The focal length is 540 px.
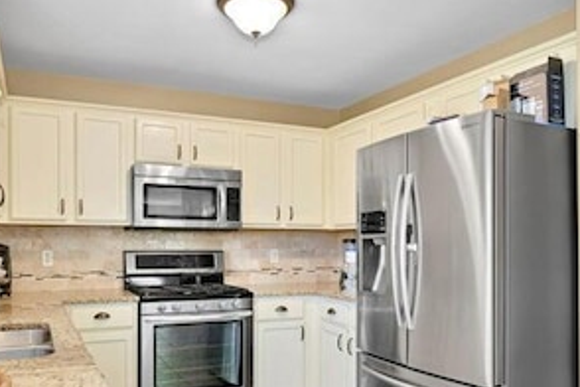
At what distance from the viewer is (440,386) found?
2.36 meters

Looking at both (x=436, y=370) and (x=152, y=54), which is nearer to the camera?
(x=436, y=370)

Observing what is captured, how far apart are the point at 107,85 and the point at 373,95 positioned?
205cm

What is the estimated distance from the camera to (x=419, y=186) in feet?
8.32

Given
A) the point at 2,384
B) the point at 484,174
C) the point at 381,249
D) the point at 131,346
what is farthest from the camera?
the point at 131,346

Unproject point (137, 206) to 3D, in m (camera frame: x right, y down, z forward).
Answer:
(-1.03, 0.09, 3.58)

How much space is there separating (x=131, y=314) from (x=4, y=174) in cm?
115

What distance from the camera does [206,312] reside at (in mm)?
3456

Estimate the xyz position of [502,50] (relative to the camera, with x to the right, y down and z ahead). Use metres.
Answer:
(1.23, -0.82, 3.33)

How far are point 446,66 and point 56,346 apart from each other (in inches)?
118

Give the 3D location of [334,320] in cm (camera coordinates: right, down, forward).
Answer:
(29, 86, 364)

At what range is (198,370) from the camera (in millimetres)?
3469

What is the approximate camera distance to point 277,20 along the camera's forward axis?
2.74 meters

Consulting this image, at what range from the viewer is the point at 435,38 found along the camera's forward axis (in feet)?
10.8

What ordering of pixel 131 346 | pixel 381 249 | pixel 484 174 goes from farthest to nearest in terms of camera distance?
pixel 131 346 > pixel 381 249 > pixel 484 174

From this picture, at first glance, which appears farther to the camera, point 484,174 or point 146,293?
point 146,293

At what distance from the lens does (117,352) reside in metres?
3.21

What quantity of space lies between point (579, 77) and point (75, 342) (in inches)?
89.8

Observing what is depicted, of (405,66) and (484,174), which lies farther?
(405,66)

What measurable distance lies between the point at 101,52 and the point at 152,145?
0.69 meters

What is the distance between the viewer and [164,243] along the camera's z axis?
4.00 metres

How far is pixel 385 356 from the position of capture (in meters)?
2.68

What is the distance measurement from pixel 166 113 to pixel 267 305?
150 centimetres
